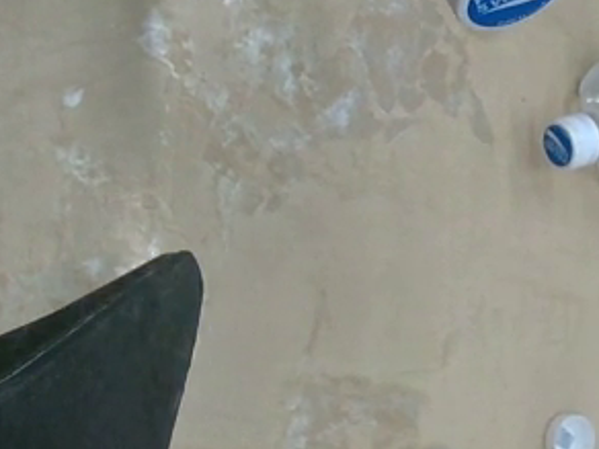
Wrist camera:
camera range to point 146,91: 393 millimetres
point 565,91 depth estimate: 485 millimetres
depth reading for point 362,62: 434 millimetres
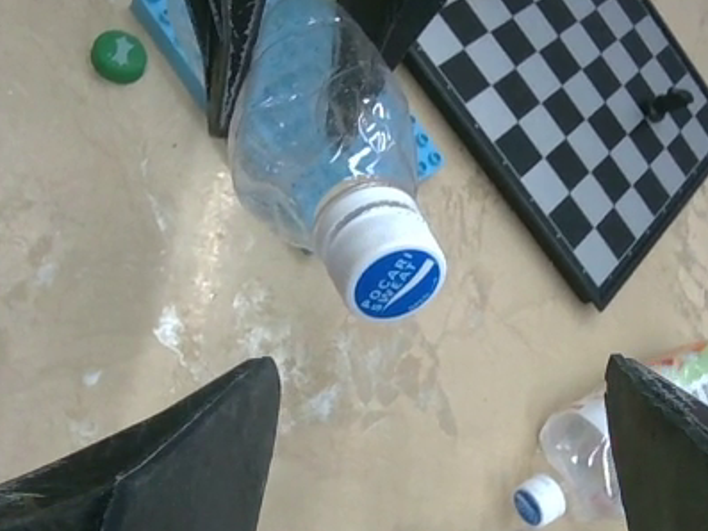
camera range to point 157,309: 411 millimetres
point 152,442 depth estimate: 101 millimetres
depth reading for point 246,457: 129 millimetres
